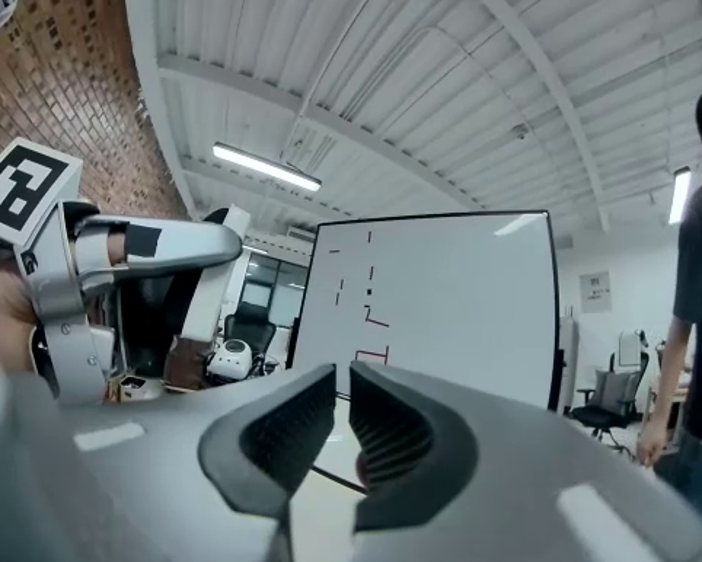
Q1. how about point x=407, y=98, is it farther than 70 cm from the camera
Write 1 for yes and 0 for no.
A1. 1

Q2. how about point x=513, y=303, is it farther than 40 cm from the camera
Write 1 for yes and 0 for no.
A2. 1

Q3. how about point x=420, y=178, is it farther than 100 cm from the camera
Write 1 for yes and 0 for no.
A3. 1

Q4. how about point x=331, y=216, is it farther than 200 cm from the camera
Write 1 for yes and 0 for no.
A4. 1

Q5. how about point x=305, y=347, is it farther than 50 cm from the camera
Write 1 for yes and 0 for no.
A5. 1

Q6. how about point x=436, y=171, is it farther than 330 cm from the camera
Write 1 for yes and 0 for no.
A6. 0

